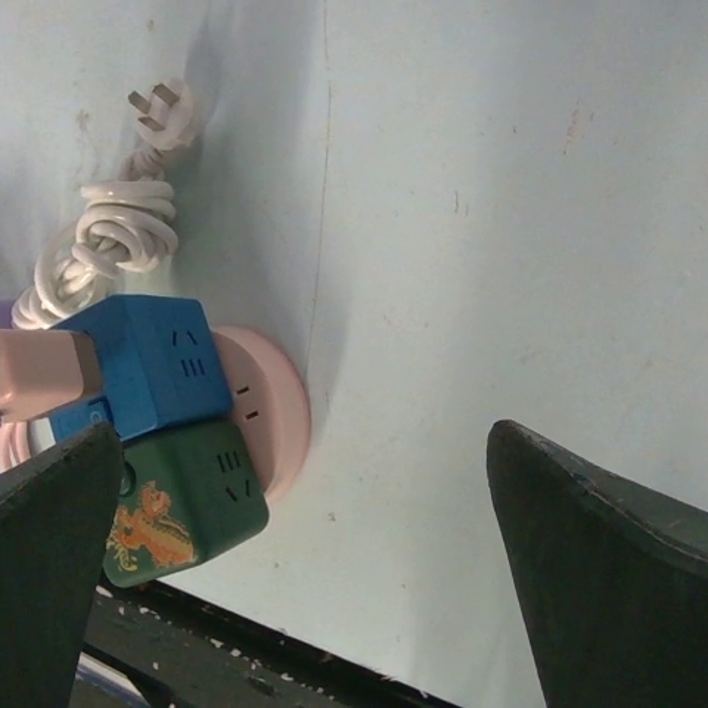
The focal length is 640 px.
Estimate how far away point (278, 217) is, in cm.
32.9
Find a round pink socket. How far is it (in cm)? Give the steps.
Location: (270, 419)
Edge pixels: (252, 330), (289, 489)
Size in pixels = sqrt((289 - 252)**2 + (489 - 330)**2) = 163 px
Real size ~ 8.4 cm
Depth = focal length * real size / size in pixels = 640 * 8.4 / 163 = 33.0 cm
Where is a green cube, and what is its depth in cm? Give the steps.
Location: (192, 509)
Edge pixels: (151, 433), (194, 564)
Size in pixels = sqrt((194 - 151)**2 + (564 - 433)**2) = 138 px
Real size ~ 5.5 cm
Depth = focal length * real size / size in pixels = 640 * 5.5 / 138 = 25.5 cm
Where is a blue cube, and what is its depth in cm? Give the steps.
Location: (167, 390)
Edge pixels: (141, 295), (141, 434)
Size in pixels = 434 - 295 = 139 px
Real size ~ 6.0 cm
Depth = focal length * real size / size in pixels = 640 * 6.0 / 139 = 27.6 cm
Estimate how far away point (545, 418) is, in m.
0.27
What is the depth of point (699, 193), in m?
0.24
